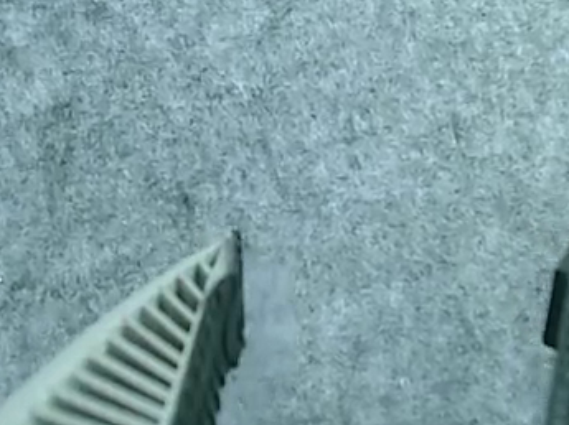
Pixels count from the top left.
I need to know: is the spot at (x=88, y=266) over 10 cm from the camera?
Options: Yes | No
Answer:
Yes
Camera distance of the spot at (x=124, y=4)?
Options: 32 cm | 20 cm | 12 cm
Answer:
20 cm
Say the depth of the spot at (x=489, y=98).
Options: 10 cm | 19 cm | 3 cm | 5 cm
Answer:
19 cm
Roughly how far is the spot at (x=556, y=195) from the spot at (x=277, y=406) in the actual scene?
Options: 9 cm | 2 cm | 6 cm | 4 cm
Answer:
9 cm
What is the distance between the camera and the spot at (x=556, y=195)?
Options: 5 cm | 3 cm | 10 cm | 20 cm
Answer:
20 cm
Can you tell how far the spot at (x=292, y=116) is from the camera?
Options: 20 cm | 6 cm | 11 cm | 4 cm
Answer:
20 cm
